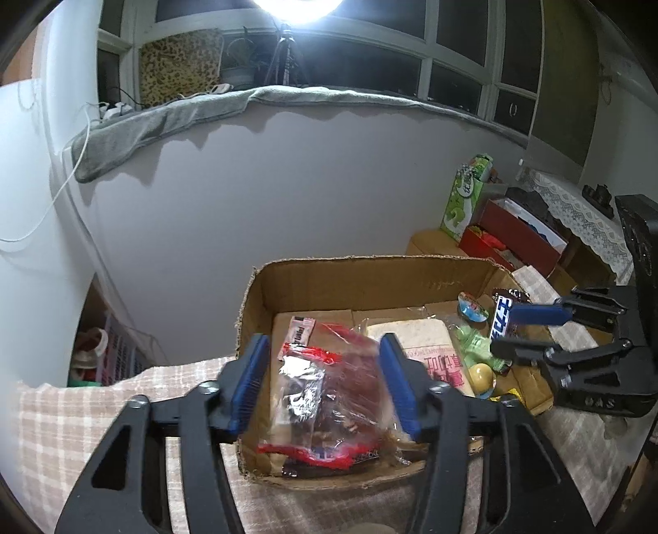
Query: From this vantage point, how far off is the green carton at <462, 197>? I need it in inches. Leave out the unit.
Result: 29.1
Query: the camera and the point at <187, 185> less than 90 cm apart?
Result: yes
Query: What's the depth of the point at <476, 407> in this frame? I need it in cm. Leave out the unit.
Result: 6.8
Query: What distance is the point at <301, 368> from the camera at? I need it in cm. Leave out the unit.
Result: 15.3
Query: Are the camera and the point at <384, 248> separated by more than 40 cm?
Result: yes
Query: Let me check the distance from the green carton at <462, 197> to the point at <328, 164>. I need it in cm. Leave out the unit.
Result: 49.4
